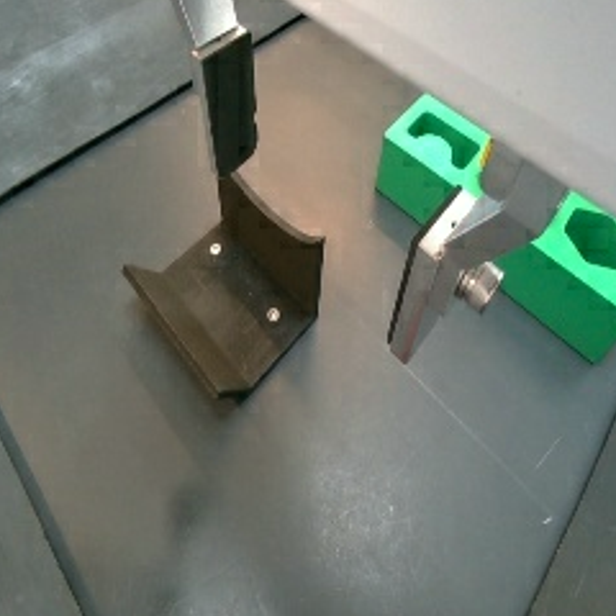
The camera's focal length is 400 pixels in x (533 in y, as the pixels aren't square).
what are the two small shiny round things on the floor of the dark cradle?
Screw heads
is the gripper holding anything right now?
No, the jaws are open with nothing gripped between them.
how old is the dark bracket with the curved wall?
Can't tell its age from a photo.
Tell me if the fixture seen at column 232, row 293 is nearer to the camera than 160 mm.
No
